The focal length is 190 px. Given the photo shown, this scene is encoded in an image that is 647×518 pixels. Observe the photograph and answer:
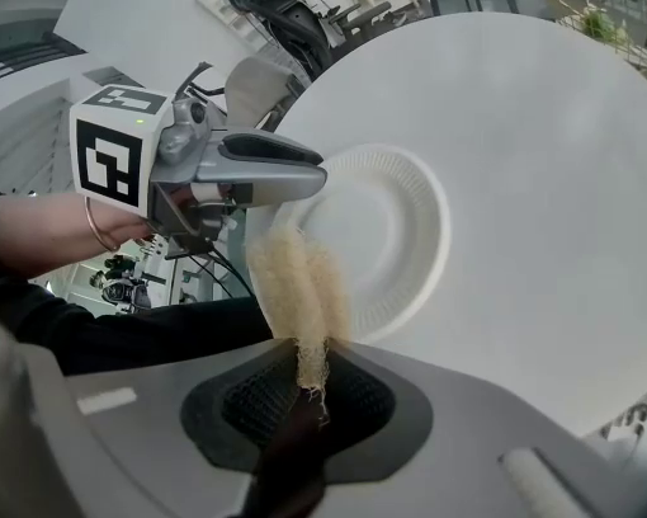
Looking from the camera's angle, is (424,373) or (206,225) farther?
(206,225)

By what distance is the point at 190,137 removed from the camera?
3.68 inches

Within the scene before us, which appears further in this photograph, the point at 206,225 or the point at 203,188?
the point at 206,225

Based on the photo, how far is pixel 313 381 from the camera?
10.5cm

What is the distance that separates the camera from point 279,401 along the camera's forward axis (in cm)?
8.7

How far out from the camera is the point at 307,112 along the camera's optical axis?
0.232 meters

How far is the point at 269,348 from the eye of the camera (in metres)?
0.093

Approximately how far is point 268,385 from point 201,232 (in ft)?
0.402

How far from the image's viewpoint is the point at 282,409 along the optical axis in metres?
0.090

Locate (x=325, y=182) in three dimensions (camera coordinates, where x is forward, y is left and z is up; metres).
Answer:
(0.137, -0.002, 0.058)

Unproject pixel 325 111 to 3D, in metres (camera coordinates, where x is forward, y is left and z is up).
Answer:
(0.214, -0.005, 0.195)

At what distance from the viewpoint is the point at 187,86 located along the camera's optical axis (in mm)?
966

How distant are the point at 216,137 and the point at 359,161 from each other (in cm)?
11.4

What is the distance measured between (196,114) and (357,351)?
18.4 centimetres

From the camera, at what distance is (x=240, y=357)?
77 mm

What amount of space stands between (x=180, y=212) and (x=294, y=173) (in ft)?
0.260

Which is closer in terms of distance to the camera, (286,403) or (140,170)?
(140,170)

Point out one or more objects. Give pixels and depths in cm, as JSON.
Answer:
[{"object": "loofah", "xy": [294, 285], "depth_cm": 11.5}]
